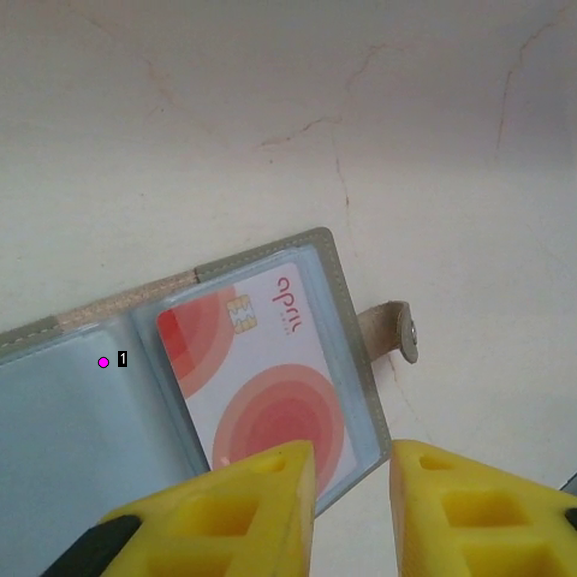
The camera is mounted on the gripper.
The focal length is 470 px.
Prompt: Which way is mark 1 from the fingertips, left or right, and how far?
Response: left by 6.9 centimetres

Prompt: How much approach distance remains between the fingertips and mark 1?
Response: ~3.9 centimetres

